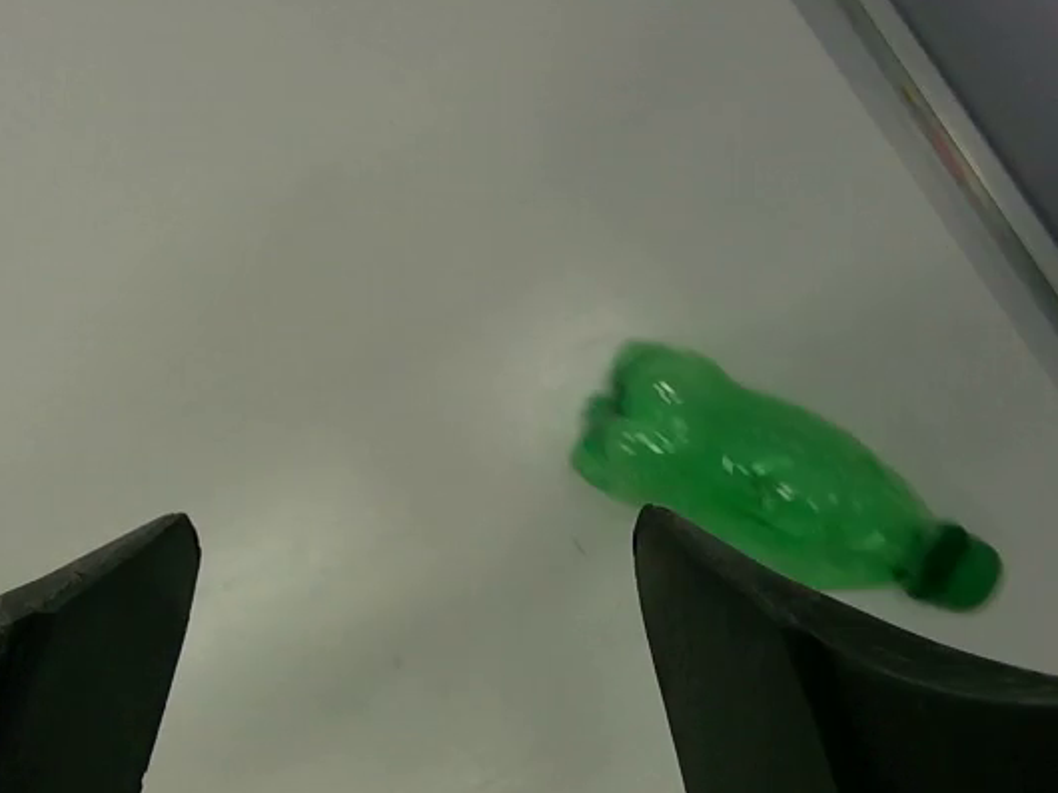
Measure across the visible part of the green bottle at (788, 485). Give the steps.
Real size ≈ 16.0 cm
Edge pixels: (595, 397), (996, 581)
Size in the image = √((996 − 595)² + (581 − 397)²) = 441 px
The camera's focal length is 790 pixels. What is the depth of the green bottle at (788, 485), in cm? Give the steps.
Distance = focal length × real size / size in the image = 790 × 16.0 / 441 = 28.7 cm
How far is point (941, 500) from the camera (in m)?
0.31
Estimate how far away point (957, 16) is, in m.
0.32
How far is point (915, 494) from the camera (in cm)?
30.6
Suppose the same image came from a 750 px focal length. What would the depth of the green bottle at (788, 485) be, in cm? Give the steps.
Distance = focal length × real size / size in the image = 750 × 16.0 / 441 = 27.2 cm
